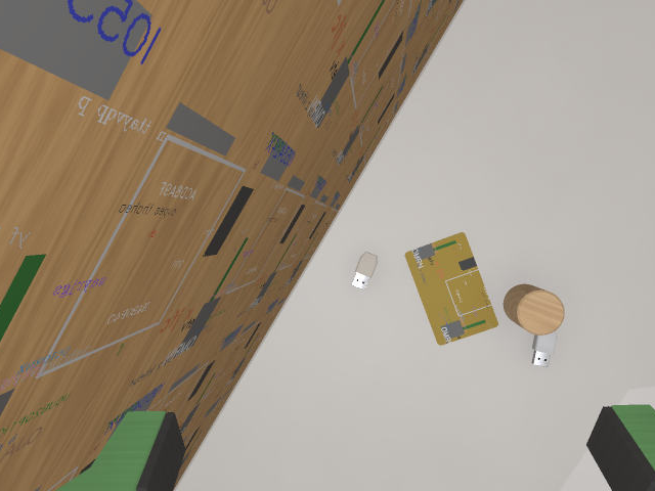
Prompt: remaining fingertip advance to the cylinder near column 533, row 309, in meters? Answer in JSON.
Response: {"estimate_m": 0.199}

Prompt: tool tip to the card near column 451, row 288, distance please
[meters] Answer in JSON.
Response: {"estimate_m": 0.293}

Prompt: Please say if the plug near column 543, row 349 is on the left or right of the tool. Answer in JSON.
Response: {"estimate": "right"}

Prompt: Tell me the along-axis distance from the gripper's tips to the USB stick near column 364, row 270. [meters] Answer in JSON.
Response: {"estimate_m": 0.249}

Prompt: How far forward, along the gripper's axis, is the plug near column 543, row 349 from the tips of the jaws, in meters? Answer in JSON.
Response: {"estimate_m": 0.206}

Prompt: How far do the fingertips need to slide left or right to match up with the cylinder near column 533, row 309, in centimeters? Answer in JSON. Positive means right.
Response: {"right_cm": 14.1}

